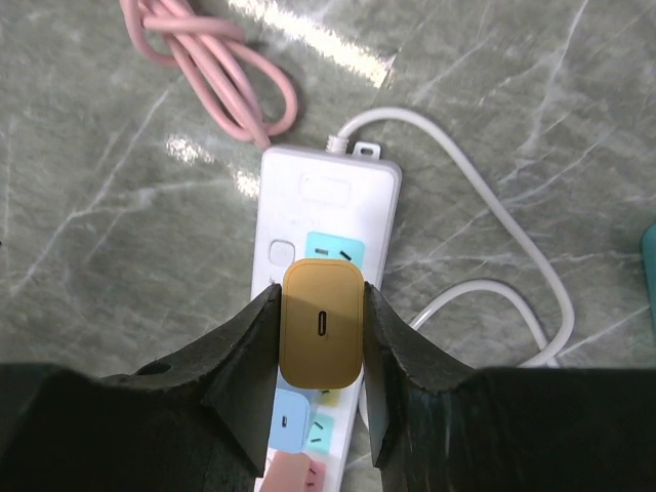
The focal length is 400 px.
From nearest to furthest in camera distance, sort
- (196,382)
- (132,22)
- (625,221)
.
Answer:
(196,382)
(132,22)
(625,221)

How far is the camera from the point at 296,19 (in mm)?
231

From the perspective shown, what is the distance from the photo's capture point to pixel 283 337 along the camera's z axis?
0.131 metres

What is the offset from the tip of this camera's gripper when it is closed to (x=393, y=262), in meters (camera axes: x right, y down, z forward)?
(0.043, -0.006, 0.113)

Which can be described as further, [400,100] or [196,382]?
[400,100]

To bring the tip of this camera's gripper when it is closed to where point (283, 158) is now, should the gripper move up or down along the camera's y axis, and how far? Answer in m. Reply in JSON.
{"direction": "up", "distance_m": 0.066}

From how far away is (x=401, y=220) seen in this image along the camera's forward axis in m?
0.253

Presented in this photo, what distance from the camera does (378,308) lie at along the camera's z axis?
0.387 ft

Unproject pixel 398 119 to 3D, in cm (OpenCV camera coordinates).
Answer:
(3.7, -7.3, 23.5)

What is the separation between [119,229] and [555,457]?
0.320 meters

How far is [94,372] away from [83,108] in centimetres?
21.8

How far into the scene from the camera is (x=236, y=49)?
218 mm

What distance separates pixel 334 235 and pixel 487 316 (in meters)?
0.115

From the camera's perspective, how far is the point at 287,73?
0.240m

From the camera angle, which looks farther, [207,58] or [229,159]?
[229,159]

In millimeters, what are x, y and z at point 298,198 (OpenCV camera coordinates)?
(-21, -26, 230)

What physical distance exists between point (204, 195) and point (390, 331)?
211 mm

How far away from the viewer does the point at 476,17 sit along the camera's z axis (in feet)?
0.699

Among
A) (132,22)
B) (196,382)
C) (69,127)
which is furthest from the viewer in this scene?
(69,127)

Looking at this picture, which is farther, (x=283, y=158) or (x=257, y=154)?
(x=257, y=154)

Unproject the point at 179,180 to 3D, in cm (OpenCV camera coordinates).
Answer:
(-10.6, -4.3, 27.4)

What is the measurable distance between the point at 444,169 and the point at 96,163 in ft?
0.782

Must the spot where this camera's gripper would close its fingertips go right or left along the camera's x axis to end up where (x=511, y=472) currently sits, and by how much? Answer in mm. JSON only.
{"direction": "right", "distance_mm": 20}

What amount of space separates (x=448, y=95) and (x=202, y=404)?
8.44 inches

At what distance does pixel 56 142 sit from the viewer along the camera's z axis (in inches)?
11.21

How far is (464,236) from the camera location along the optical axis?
0.248 meters

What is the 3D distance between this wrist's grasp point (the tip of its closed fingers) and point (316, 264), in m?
0.018
